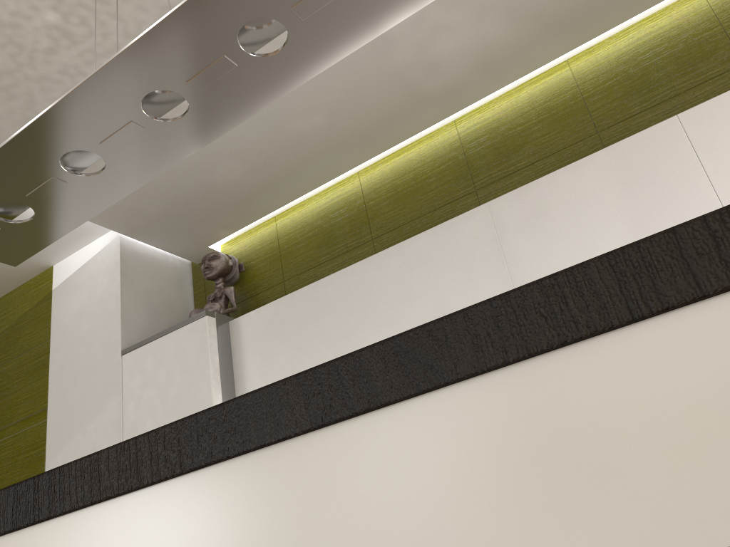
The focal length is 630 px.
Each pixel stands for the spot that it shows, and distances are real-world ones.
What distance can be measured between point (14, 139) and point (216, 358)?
1.34m

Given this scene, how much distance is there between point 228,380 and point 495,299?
2.26 m

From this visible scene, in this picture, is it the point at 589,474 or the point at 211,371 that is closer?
the point at 589,474

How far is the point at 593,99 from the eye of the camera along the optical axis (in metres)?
2.48

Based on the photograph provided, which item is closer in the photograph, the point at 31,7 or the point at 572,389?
the point at 572,389

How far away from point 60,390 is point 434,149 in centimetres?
211

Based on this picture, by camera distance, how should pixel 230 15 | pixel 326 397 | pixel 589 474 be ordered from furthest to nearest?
pixel 230 15 → pixel 326 397 → pixel 589 474

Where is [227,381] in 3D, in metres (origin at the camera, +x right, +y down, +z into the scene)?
(-0.57, 0.44, 2.59)

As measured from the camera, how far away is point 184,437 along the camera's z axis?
62 centimetres

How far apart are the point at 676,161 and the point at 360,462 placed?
176 cm

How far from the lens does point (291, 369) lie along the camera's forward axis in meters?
2.48

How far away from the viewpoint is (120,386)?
9.20 ft

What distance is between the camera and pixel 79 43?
80.6 inches

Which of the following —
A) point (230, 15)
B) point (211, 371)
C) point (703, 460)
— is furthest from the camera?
point (211, 371)

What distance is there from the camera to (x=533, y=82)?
2649mm

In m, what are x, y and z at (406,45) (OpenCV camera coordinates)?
(0.15, -0.83, 2.31)

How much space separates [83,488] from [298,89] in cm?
197

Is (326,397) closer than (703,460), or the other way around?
(703,460)

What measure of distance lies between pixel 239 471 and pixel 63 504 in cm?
25

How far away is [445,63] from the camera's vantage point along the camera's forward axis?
2428mm

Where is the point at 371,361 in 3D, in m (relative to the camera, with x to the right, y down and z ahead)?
(0.01, 0.07, 0.53)

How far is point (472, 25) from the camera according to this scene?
228cm

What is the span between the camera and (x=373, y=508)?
49 cm
